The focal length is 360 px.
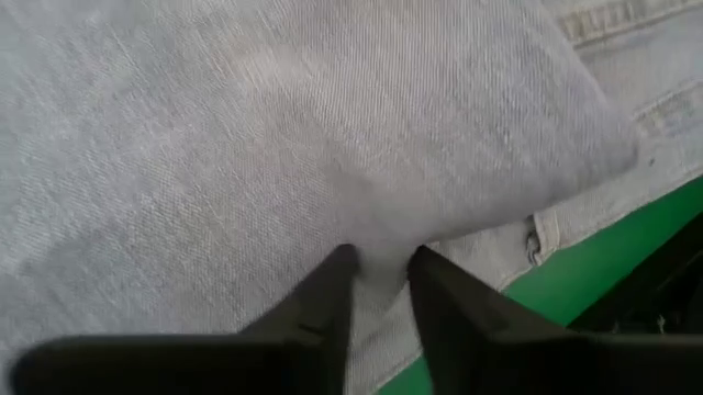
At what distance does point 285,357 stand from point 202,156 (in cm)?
8.8

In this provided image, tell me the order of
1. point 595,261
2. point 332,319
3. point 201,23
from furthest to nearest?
point 595,261, point 201,23, point 332,319

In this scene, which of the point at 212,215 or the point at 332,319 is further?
the point at 212,215

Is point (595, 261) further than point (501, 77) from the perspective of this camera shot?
Yes

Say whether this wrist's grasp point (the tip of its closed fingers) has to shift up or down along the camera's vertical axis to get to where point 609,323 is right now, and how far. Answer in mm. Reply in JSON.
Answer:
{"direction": "down", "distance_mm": 44}

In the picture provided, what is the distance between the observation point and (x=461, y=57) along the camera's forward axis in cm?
10.7

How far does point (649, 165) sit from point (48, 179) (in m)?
0.230

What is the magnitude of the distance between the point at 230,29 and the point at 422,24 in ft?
0.191

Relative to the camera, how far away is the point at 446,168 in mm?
109

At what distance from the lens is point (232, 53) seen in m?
0.108

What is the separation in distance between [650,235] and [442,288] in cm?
16.9

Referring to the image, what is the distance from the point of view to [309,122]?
11.0 cm

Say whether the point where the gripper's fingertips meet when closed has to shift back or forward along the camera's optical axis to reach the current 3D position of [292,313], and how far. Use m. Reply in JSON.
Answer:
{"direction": "back", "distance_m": 0.047}

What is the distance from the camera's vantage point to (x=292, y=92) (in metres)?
0.110

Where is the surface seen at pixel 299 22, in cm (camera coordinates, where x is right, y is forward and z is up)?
(-1.6, 10.9, 5.4)

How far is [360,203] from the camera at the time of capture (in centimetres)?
11.2

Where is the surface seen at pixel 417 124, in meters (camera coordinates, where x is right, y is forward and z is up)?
(0.020, 0.109, 0.023)

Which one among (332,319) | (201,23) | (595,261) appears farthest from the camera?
(595,261)

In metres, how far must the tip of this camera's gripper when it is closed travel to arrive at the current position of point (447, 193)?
0.028

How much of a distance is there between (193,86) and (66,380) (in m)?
0.091

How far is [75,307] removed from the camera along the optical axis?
0.347 feet

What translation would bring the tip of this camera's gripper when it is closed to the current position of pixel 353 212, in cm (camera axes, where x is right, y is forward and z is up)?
(-1.0, 0.3, 1.4)

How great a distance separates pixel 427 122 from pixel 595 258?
134mm

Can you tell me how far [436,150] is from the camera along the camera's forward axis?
0.358ft

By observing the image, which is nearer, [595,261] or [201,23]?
[201,23]

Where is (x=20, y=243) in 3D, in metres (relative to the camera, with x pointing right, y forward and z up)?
(-0.094, 0.101, -0.013)

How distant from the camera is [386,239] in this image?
11.1 cm
